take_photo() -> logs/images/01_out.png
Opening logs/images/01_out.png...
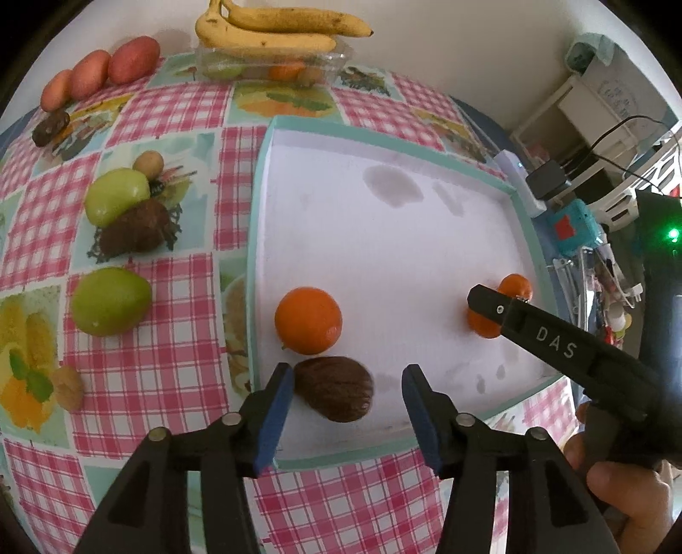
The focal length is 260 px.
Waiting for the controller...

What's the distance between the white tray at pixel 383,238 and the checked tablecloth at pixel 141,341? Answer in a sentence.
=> The segment joining the white tray at pixel 383,238 and the checked tablecloth at pixel 141,341 has a length of 0.182m.
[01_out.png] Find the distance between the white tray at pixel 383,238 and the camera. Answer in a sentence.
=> The estimated depth of the white tray at pixel 383,238 from the camera is 0.193m.
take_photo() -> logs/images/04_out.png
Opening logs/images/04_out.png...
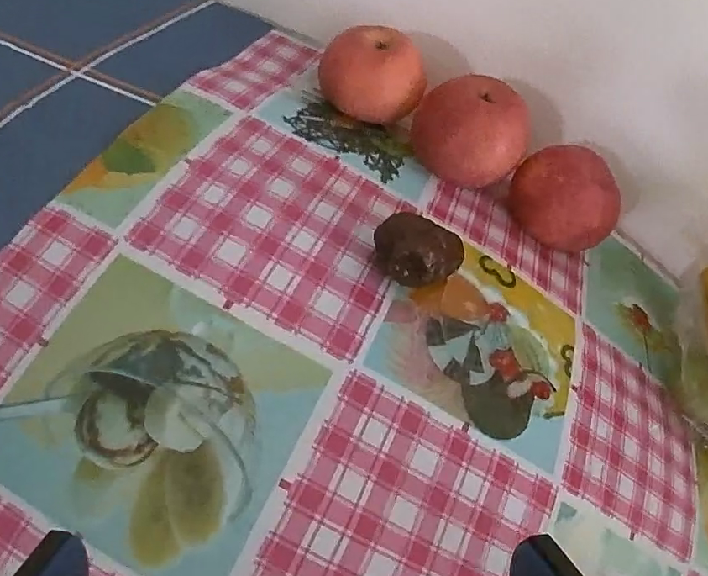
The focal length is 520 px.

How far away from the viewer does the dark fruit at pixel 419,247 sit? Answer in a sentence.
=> The camera is separated from the dark fruit at pixel 419,247 by 0.242m.
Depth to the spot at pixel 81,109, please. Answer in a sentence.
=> The estimated depth of the spot at pixel 81,109 from the camera is 0.270m.
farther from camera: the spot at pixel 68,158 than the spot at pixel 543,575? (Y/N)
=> Y
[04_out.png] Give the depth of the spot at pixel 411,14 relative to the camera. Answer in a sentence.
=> The picture puts the spot at pixel 411,14 at a depth of 0.366m.
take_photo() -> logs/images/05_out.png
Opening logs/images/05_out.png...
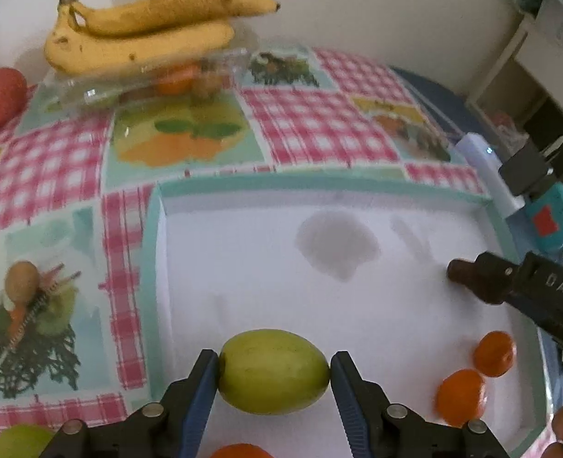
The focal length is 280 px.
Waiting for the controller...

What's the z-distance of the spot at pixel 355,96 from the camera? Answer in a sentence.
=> The camera sees the spot at pixel 355,96 at a depth of 0.306m.
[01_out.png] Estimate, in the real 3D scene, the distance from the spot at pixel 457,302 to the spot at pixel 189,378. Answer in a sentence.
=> A string stretched from the spot at pixel 457,302 to the spot at pixel 189,378 would measure 0.201m.
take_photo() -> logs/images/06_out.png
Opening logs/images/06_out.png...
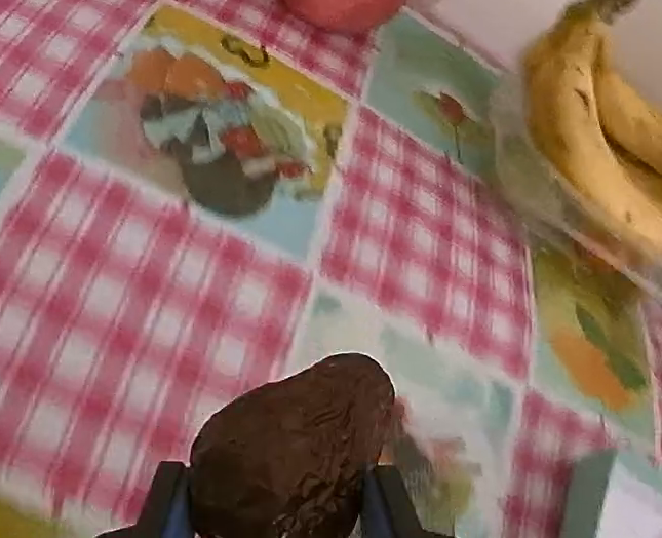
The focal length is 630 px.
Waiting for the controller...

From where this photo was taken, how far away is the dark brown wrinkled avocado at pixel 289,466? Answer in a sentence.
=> From the lens, the dark brown wrinkled avocado at pixel 289,466 is about 0.104m away.
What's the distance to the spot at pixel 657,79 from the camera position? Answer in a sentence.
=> The camera is separated from the spot at pixel 657,79 by 0.424m.
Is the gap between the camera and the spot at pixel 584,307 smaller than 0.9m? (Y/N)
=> Y
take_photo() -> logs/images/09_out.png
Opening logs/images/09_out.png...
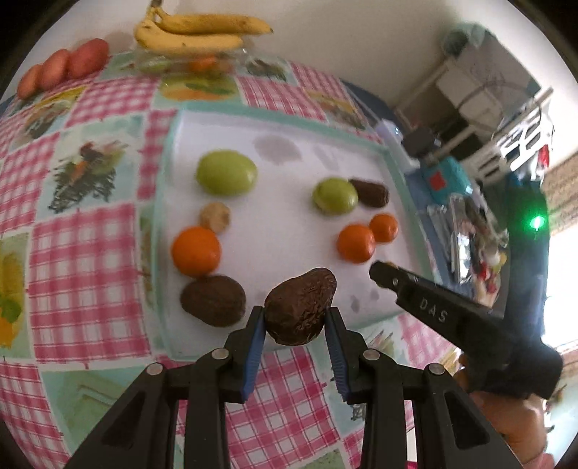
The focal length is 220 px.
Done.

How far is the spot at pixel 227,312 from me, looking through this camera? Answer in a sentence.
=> The spot at pixel 227,312 sits 0.132m from the camera.
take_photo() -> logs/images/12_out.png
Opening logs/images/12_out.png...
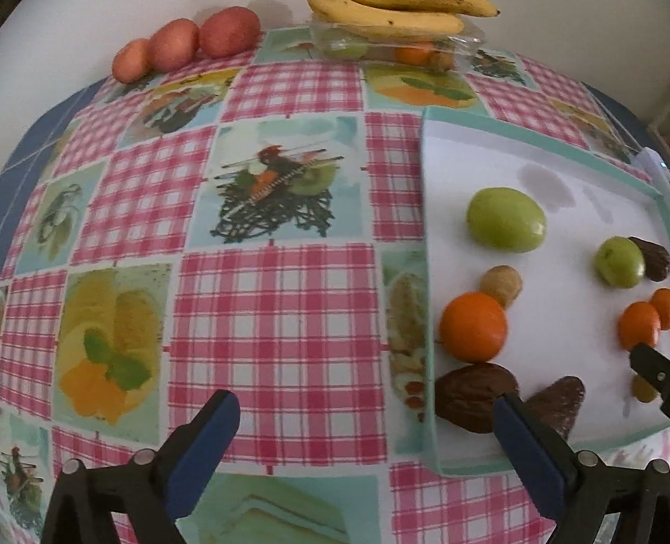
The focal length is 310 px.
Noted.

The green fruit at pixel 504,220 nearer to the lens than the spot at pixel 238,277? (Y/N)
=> Y
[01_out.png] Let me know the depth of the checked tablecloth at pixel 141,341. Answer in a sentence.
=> The distance from the camera to the checked tablecloth at pixel 141,341 is 0.120m.
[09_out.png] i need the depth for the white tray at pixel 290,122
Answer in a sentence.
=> Looking through the camera, the white tray at pixel 290,122 is about 0.229m away.
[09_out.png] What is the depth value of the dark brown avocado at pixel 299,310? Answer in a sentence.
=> The dark brown avocado at pixel 299,310 is at a depth of 0.111m.
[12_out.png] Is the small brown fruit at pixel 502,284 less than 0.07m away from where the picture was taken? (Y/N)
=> N
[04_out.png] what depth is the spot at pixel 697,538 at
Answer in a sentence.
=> The spot at pixel 697,538 is at a depth of 0.250m.
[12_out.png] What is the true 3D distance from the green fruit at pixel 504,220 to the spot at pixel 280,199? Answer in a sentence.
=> A straight line from the green fruit at pixel 504,220 to the spot at pixel 280,199 would be 0.139m long.
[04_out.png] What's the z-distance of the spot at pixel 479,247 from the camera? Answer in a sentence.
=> Judging by eye, the spot at pixel 479,247 is 0.312m from the camera.
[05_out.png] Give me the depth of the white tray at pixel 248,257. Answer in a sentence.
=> The range from the camera to the white tray at pixel 248,257 is 0.164m.
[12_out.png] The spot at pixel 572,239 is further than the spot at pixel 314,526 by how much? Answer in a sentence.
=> The depth of the spot at pixel 572,239 minus the depth of the spot at pixel 314,526 comes out to 0.064m.
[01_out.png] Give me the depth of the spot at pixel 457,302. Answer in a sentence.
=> The spot at pixel 457,302 is at a depth of 0.202m.
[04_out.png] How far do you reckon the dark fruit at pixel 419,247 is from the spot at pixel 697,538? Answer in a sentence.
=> The distance from the dark fruit at pixel 419,247 to the spot at pixel 697,538 is 0.257m.
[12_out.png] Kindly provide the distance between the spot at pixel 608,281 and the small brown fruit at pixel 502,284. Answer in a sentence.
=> The 3D distance between the spot at pixel 608,281 and the small brown fruit at pixel 502,284 comes to 0.109m.
